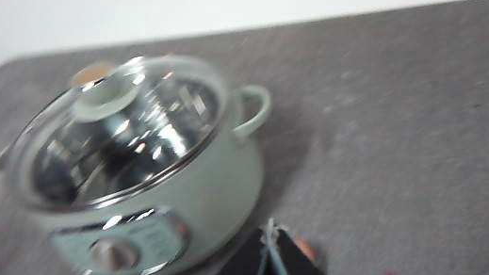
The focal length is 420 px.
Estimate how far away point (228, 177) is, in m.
0.41
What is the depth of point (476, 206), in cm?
41.4
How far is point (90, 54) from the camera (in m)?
0.91
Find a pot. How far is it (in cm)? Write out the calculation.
Pixel: (154, 203)
Opposite edges: (60, 255), (227, 81)
Span in the image = √((227 - 60)² + (255 - 81)²) = 241 px
True span ≈ 22.5 cm
Depth = focal length × true span / span in the image = 420 × 22.5 / 241 = 39.2 cm
